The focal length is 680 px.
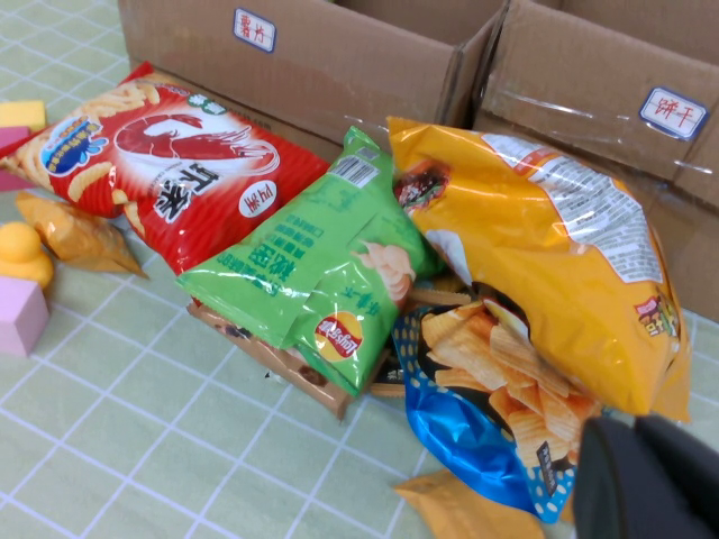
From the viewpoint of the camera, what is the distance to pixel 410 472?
40.8 cm

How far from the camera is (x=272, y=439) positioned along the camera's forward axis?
41.0 centimetres

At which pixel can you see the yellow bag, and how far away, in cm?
(539,248), 36.8 cm

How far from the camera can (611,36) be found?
43.0 cm

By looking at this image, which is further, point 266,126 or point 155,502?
point 266,126

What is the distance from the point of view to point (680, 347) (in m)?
0.364

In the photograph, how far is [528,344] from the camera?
367 millimetres

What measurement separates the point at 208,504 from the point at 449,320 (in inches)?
6.85

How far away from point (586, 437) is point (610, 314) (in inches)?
9.22

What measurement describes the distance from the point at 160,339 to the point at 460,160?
0.225 m

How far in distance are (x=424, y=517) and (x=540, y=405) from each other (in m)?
0.089

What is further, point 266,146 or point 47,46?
point 47,46

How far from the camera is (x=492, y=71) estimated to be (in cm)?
48.8

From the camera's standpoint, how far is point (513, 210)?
392 millimetres

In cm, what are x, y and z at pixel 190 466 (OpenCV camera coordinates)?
(-9.5, 10.4, 39.3)

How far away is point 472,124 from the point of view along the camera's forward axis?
54.1 cm

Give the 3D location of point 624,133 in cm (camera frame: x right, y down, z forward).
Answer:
(17.8, -10.1, 45.7)

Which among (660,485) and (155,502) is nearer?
(660,485)
